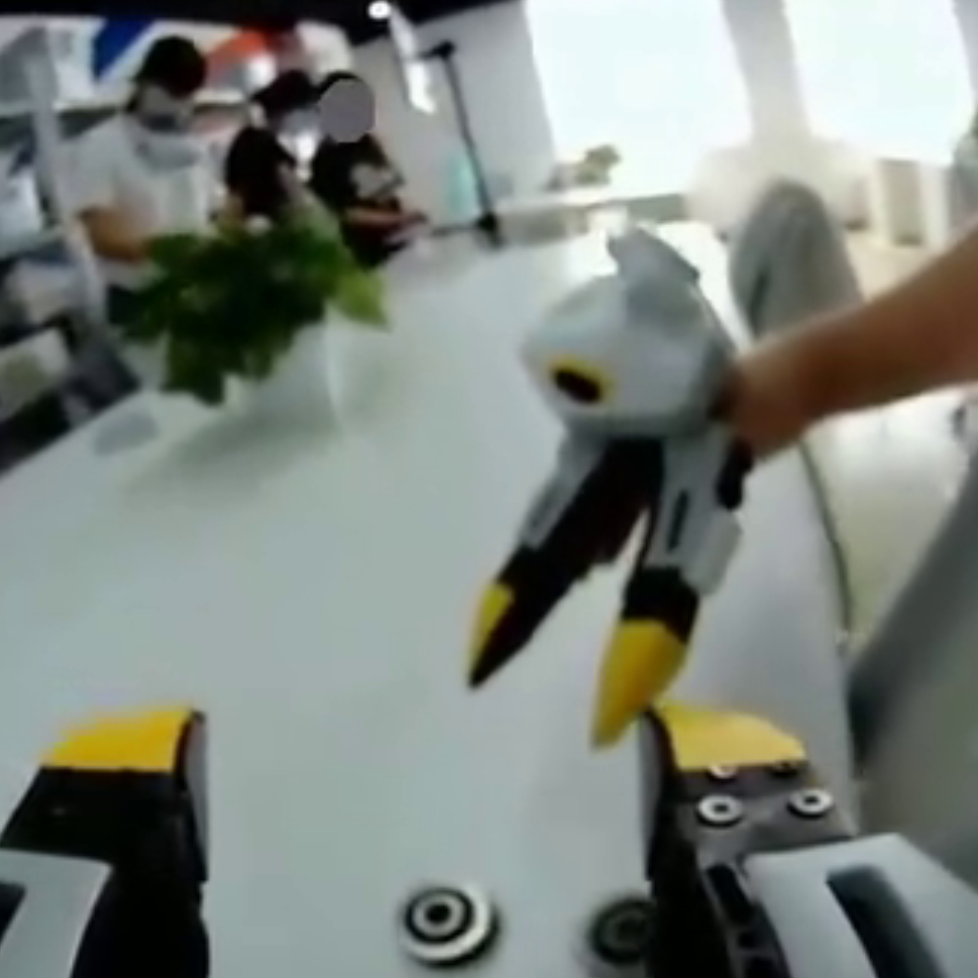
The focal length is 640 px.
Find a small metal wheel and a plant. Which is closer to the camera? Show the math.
Small metal wheel: pixel (452, 925), depth ≈ 19.8 cm
Plant: pixel (228, 298), depth ≈ 76.1 cm
Compare the depths: 19.8 < 76.1
Closer: small metal wheel
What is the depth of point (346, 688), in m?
0.380
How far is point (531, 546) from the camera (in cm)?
28.6
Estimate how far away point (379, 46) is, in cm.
474.0
